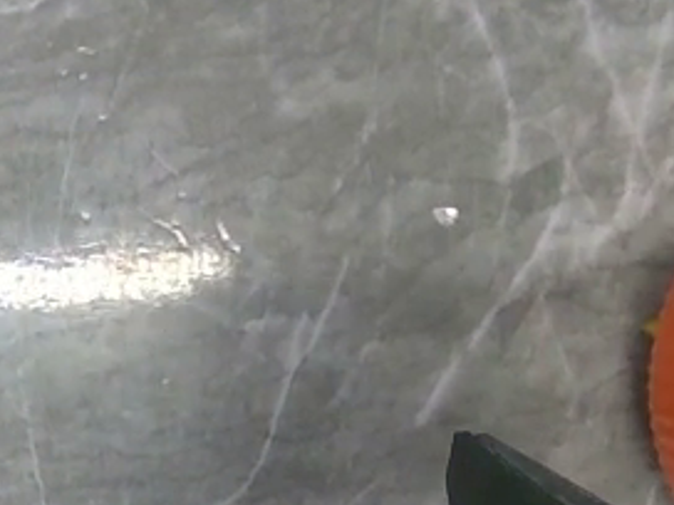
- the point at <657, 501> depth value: 0.32 m
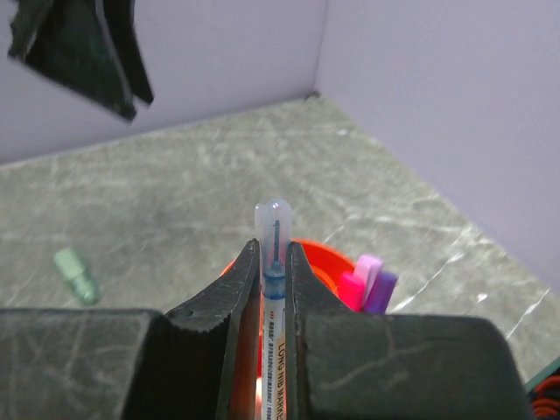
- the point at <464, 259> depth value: 0.46 m
